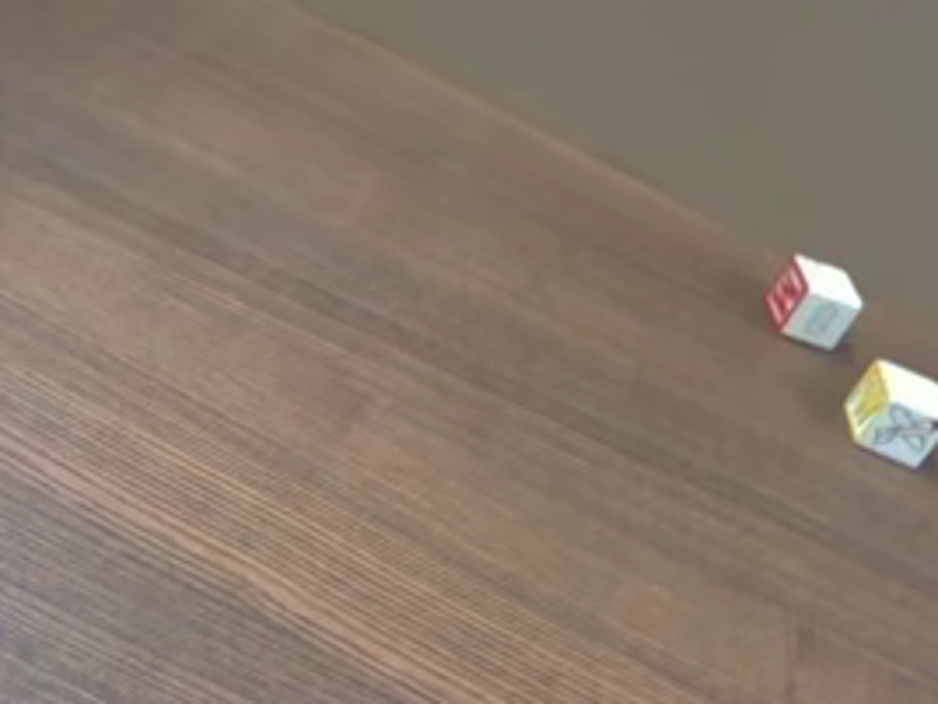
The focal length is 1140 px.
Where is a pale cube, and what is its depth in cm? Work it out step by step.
Pixel: (897, 404)
Endpoints: (878, 454), (917, 375)
Span in pixels = √((917 - 878)² + (454 - 375)²) = 88 px
Physical span ≈ 3.8 cm
Distance from the camera = focal length × physical span / span in pixels = 1140 × 3.8 / 88 = 49.2 cm
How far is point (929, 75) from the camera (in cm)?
57.6
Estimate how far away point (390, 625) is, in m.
0.310
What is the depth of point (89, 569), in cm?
28.7
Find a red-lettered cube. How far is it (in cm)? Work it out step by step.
Pixel: (810, 295)
Endpoints: (776, 284), (851, 321)
Span in pixels = √((851 - 776)² + (321 - 284)²) = 84 px
Physical span ≈ 3.9 cm
Distance from the camera = focal length × physical span / span in pixels = 1140 × 3.9 / 84 = 52.9 cm
